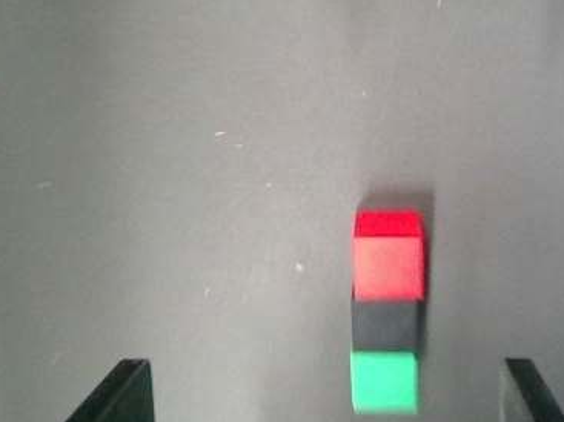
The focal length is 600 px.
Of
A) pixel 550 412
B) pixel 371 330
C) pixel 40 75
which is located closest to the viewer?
pixel 550 412

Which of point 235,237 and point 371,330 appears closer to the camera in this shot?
point 371,330

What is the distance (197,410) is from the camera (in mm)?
382

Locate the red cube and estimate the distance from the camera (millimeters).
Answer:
(389,261), 286 millimeters

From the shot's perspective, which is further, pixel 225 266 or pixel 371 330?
pixel 225 266

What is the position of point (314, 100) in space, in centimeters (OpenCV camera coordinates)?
(1.7, -5.8, 30.8)

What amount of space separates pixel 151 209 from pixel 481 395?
0.221 meters

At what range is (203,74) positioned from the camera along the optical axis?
1.024ft

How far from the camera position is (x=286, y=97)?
309mm

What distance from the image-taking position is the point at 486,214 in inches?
12.34

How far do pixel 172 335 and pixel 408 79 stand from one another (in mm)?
202

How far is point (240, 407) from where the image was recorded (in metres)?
0.377

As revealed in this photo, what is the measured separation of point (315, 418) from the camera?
371 mm

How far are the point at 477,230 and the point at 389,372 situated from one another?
0.291 ft

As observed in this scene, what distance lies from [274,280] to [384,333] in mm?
74

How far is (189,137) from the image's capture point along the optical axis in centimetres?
32.5

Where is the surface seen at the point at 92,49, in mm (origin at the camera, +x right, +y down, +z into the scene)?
(-97, -84, 316)

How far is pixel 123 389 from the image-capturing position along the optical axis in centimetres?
14.1
